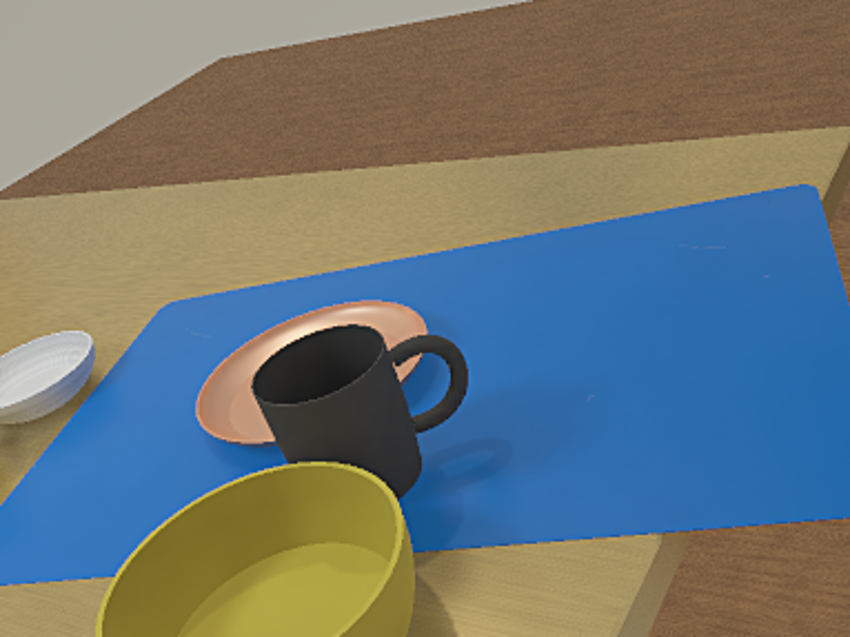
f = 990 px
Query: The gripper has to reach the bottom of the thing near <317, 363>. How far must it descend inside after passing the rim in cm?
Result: approx. 7.4 cm
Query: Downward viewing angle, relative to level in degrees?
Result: approx. 27 deg
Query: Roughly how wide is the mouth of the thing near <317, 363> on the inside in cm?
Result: approx. 7.0 cm
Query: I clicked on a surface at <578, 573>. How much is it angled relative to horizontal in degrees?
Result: approx. 0 deg
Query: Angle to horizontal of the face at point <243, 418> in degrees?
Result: approx. 1 deg
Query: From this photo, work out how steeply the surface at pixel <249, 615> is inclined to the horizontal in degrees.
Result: approx. 0 deg
